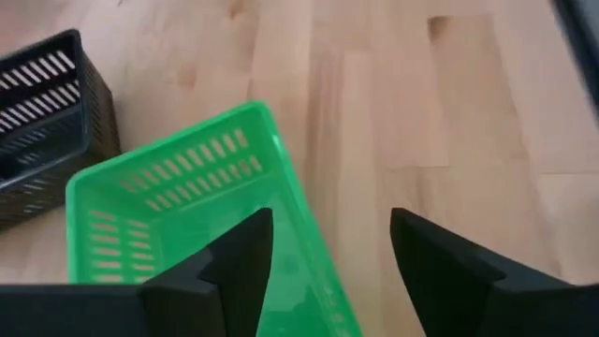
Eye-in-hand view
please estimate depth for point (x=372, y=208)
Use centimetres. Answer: 19.2
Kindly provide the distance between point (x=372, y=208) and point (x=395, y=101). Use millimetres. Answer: 84
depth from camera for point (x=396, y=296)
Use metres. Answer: 0.170
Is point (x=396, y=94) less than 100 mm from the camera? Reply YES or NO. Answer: NO
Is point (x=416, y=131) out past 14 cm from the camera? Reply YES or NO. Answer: YES
